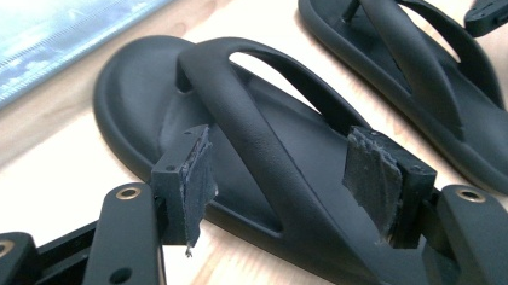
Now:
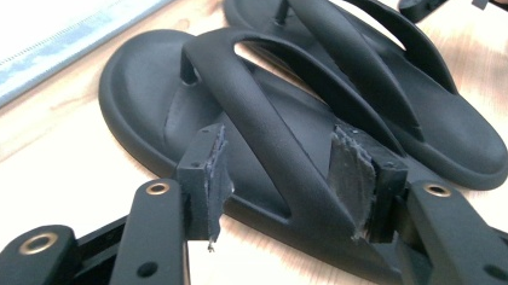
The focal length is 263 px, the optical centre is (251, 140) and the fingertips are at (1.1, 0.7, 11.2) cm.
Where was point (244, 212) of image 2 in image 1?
[235, 224]
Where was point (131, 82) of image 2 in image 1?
[125, 91]
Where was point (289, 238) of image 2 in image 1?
[280, 251]
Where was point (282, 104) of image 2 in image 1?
[276, 113]
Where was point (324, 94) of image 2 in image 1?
[319, 106]
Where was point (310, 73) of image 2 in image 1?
[306, 85]
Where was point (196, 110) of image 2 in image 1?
[191, 120]
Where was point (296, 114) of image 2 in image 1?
[291, 123]
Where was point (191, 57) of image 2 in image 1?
[185, 66]
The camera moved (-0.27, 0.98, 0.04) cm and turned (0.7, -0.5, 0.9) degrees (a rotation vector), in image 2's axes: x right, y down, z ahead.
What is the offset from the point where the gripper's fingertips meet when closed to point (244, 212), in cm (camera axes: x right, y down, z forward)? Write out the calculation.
Same point in image 1: (235, 224)
Lens distortion: small
With the camera's turn undone = (235, 224) rotated by (-0.7, 0.5, -0.9) degrees = (239, 228)
Disparity in y = 228 - 212 = 16 px
Pixels from centre = 228 - 140 = 88 px
Depth = (focal length * move down - pixels from centre * move ahead) / disparity = (263 * 0.98 - 88 * 0.04) / 16 = (257.74 - 3.52) / 16 = 254.22 / 16 = 15.9 cm
Right of the camera = (x - centre x) * depth / focal length = (244 - 251) * 15.9 / 263 = -0.4 cm
Down from the camera = (y - centre y) * depth / focal length = (212 - 140) * 15.9 / 263 = 4.4 cm
Offset = (right, down, depth) - fingertips = (-0.4, 4.4, 15.9) - (1.1, 0.7, 11.2) = (-1.5, 3.7, 4.7) cm
Between the fingers? no
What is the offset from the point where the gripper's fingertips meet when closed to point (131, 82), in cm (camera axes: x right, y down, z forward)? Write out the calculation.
Same point in image 1: (125, 91)
Lens distortion: small, but the shift is too small to rely on once the turn is undone
Depth: about 18.3 cm
Right of the camera = (x - centre x) * depth / focal length = (131 - 251) * 18.3 / 263 = -8.3 cm
Down from the camera = (y - centre y) * depth / focal length = (82 - 140) * 18.3 / 263 = -4.0 cm
Offset = (right, down, depth) - fingertips = (-8.3, -4.0, 18.3) - (1.1, 0.7, 11.2) = (-9.4, -4.7, 7.1) cm
Between the fingers? no
